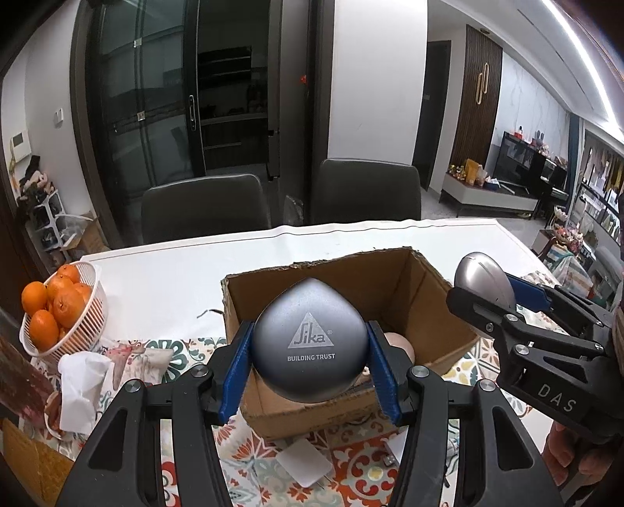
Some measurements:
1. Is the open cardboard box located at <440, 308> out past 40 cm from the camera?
no
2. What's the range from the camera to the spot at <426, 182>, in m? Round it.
The depth is 2.79 m.
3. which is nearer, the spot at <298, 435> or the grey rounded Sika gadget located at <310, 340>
Should be the grey rounded Sika gadget located at <310, 340>.
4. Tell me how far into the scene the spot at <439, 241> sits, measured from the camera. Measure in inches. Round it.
Looks like 23 in.
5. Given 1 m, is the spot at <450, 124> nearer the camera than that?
no
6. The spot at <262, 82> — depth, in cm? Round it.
Maybe 245 cm.
